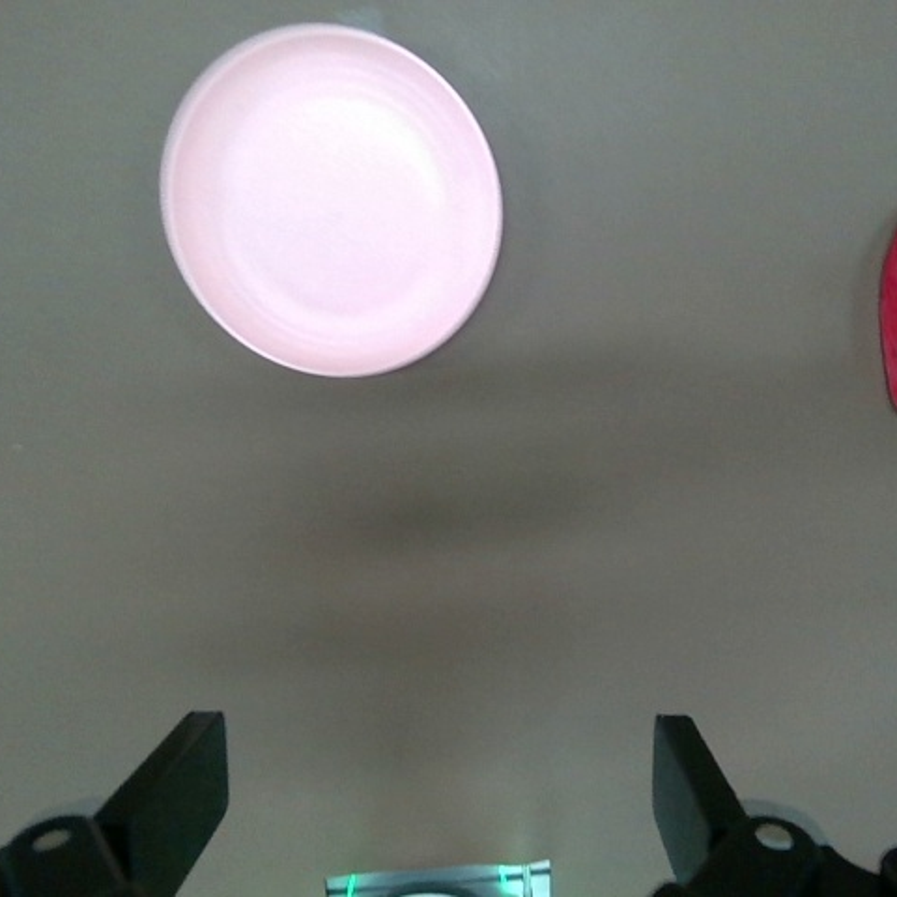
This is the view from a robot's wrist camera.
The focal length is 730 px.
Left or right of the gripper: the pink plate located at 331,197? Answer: left
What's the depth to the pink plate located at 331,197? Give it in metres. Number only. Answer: 0.445
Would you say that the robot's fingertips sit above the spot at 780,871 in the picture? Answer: yes
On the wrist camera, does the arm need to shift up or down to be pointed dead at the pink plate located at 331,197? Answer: up
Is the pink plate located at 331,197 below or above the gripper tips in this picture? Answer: above
